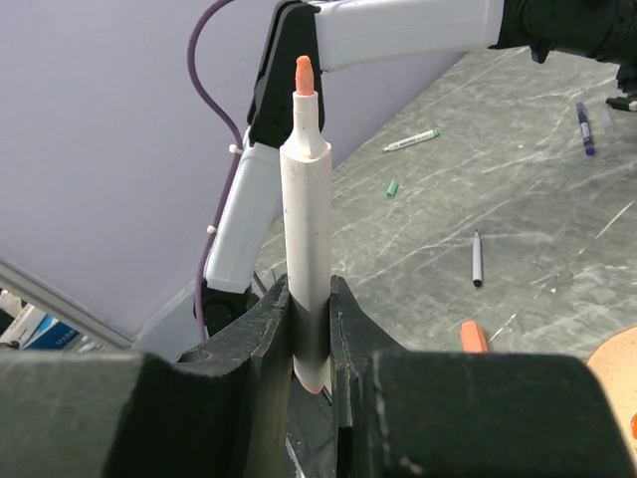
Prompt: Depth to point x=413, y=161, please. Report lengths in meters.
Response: Roughly 0.688 meters from the viewpoint.

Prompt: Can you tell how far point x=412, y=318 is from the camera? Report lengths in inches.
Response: It's roughly 18.7 inches from the lens.

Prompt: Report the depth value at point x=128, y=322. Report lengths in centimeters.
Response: Point x=128, y=322 sits about 78.6 centimeters away.

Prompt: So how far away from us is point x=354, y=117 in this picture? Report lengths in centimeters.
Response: It's roughly 83.4 centimeters from the lens.

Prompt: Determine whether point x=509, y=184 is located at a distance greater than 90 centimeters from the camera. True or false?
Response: False.

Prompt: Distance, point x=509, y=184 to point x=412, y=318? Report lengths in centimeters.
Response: I get 23.1 centimeters.

